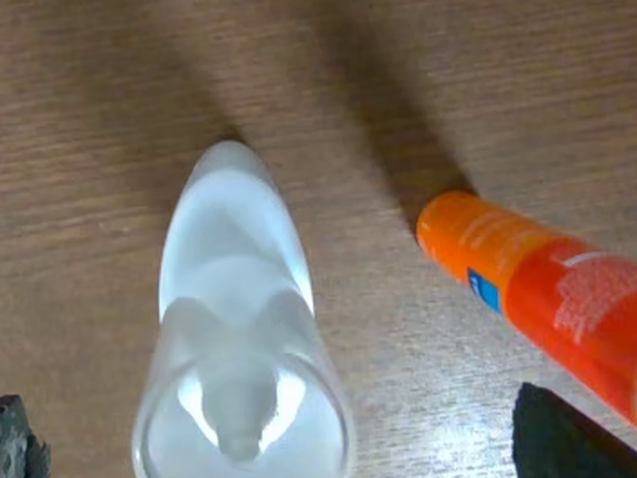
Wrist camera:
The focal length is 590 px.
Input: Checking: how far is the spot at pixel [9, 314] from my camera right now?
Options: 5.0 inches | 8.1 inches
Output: 8.1 inches
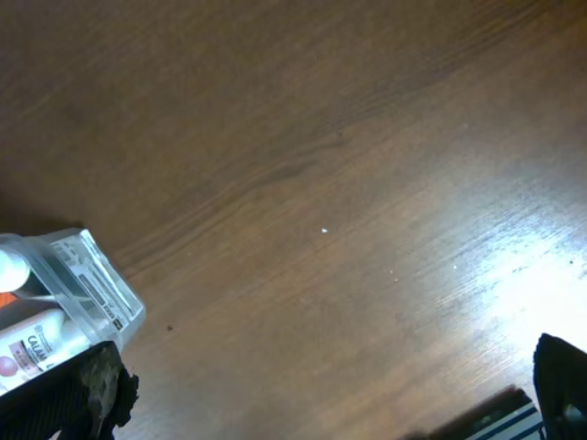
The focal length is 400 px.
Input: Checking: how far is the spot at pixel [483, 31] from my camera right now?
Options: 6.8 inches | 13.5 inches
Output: 13.5 inches
